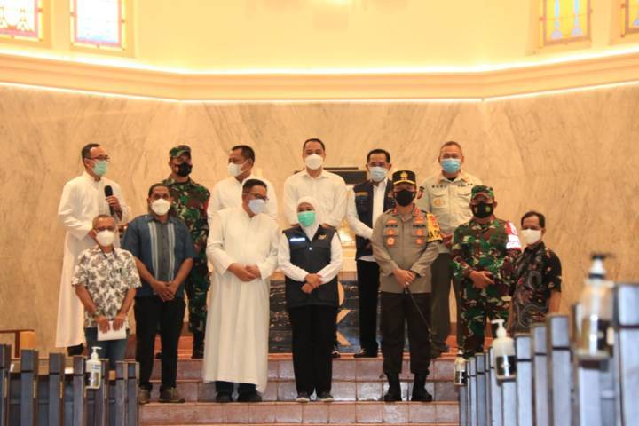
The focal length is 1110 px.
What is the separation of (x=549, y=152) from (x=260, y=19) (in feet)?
13.0

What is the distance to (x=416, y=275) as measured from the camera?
9.35m

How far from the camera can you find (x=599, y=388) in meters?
3.99

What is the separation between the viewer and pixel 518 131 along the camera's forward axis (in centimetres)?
1322

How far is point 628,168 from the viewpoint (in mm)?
12359

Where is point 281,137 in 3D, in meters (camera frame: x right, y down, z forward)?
(-0.46, -0.93, 13.71)

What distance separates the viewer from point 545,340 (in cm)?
468

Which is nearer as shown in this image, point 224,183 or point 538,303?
point 538,303

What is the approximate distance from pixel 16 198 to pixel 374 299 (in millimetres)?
4672

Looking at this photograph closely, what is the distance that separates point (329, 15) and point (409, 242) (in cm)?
537

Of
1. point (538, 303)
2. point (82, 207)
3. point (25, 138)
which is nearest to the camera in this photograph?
point (538, 303)

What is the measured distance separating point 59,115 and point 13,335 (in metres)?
2.55

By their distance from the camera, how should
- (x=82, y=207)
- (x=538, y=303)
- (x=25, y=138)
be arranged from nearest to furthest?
(x=538, y=303) < (x=82, y=207) < (x=25, y=138)

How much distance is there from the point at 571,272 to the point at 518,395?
776 cm

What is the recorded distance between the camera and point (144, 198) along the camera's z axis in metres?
13.2

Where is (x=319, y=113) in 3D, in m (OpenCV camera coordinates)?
(0.01, -1.23, 13.77)

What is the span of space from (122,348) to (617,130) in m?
6.33

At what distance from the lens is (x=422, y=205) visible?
10375 millimetres

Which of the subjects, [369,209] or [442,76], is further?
[442,76]

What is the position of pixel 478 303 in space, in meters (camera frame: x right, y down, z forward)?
(1.34, 0.76, 9.37)

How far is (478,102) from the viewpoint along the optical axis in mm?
13531

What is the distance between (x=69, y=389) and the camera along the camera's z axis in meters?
6.95
